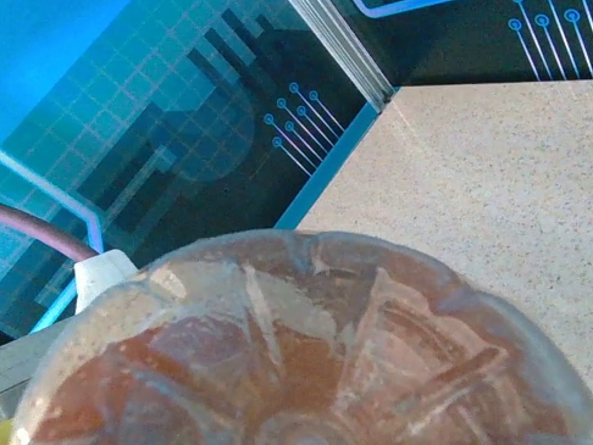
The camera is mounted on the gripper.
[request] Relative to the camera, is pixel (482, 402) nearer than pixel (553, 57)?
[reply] Yes
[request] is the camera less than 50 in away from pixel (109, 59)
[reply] Yes
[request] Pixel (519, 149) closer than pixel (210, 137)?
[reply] Yes
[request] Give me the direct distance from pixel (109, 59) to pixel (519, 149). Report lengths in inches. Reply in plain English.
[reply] Around 22.4 in.
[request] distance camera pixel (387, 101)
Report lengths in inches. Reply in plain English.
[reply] Roughly 35.6 in.
